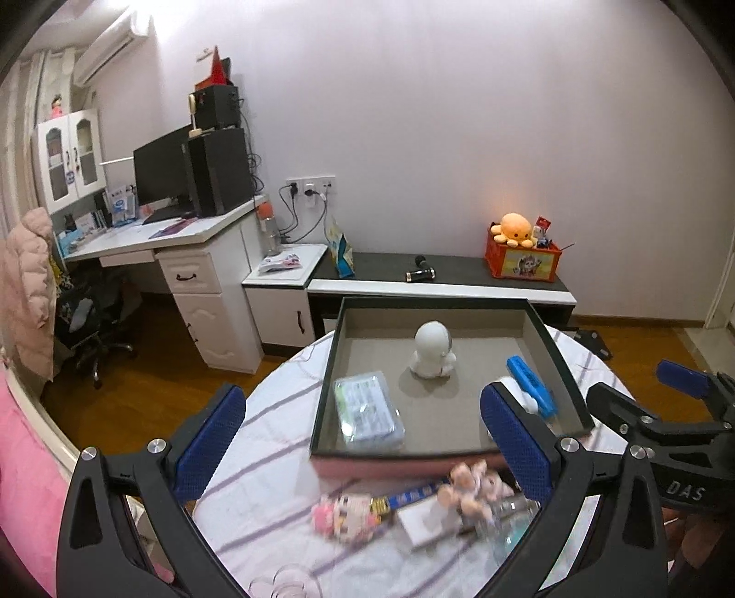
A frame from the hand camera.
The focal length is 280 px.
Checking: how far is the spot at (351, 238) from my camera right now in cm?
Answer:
138.2 cm
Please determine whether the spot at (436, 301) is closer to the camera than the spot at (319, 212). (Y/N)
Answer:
Y
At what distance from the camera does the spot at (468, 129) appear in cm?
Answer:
101.1 cm
